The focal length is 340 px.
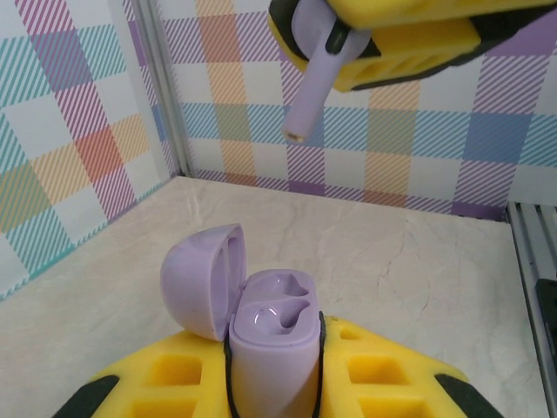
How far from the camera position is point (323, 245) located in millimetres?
569

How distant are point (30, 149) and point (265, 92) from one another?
44.4cm

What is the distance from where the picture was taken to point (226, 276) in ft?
0.270

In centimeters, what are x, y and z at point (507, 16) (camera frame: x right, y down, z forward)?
(7.2, -5.9, 10.4)

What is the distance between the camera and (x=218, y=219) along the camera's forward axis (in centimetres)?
66.4

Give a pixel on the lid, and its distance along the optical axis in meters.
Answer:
(202,279), 0.067 meters

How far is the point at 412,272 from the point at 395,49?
47.1 centimetres

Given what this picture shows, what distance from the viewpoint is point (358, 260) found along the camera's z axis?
53.0cm

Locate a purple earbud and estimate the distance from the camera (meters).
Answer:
(312, 83), 0.064 meters

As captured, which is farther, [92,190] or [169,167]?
[169,167]

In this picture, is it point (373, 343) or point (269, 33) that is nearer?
point (373, 343)

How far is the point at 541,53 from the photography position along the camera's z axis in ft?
1.646

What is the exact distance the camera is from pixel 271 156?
0.797 m

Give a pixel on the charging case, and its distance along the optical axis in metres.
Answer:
[271,326], 0.077 metres

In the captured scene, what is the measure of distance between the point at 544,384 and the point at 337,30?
448 millimetres

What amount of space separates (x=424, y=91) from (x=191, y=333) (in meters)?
0.635

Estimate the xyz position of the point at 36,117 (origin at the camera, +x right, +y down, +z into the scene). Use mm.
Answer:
(-397, -155, 565)

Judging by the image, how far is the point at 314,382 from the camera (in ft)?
0.228

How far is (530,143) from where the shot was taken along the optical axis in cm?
56.6
